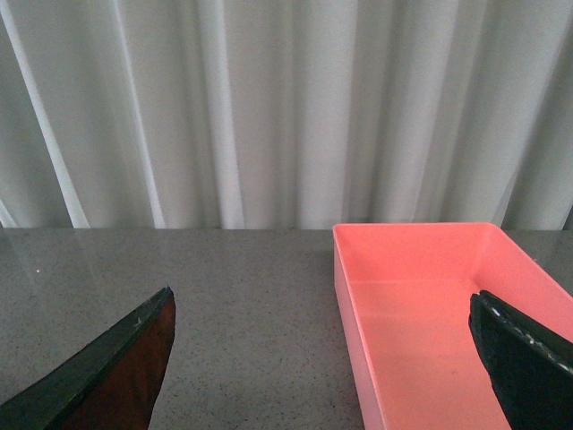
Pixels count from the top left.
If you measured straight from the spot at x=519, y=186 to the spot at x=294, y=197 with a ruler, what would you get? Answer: 0.442 m
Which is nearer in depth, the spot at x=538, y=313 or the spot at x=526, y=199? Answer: the spot at x=538, y=313
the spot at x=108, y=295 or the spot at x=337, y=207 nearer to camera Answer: the spot at x=108, y=295
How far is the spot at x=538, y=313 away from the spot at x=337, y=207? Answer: 0.374 m
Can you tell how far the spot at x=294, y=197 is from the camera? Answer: 0.738 m
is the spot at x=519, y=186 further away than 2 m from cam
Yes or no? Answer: no
